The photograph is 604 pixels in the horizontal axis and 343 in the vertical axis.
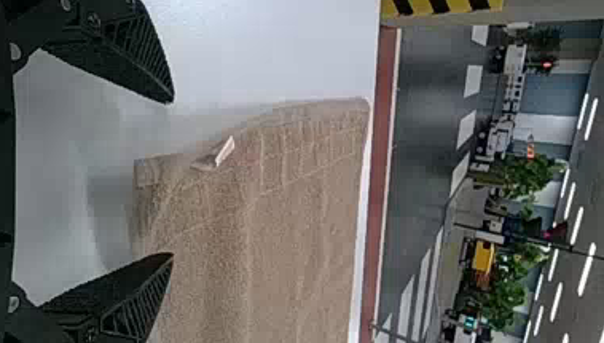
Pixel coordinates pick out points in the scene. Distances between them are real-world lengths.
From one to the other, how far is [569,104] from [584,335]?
30.618ft

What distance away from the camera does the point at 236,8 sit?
0.873 ft

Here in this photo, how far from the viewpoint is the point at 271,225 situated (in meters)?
0.321

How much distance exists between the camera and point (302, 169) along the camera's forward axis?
34.7 centimetres

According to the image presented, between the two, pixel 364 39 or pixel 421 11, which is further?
pixel 421 11

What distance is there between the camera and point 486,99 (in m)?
8.756

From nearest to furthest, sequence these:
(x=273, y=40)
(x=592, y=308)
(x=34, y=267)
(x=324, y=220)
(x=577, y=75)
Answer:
(x=34, y=267) < (x=273, y=40) < (x=324, y=220) < (x=592, y=308) < (x=577, y=75)

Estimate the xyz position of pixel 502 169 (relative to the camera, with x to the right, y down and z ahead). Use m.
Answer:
(4.873, -0.037, 8.291)

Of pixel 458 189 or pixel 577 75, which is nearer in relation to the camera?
pixel 458 189

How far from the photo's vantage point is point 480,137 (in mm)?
8756

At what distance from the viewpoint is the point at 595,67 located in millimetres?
11333

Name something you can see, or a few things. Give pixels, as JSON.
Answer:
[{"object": "small pale fabric label", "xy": [225, 150]}]

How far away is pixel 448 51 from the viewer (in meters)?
4.544

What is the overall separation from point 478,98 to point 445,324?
513.7 centimetres

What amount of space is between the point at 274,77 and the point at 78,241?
0.198 m

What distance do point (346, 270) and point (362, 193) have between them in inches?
4.35

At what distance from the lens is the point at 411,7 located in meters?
1.886

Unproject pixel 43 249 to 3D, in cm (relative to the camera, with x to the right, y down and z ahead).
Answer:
(-14.6, 4.4, 19.4)
